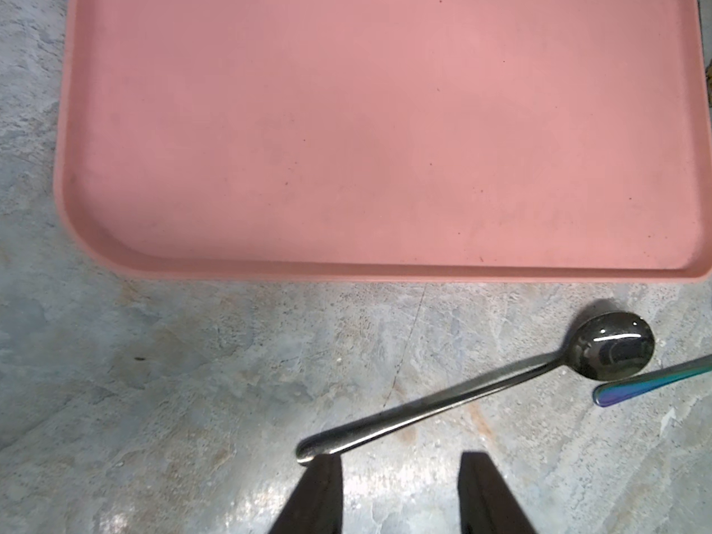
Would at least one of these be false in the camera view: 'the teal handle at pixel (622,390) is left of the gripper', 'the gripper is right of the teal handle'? yes
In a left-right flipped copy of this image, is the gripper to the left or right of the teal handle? right
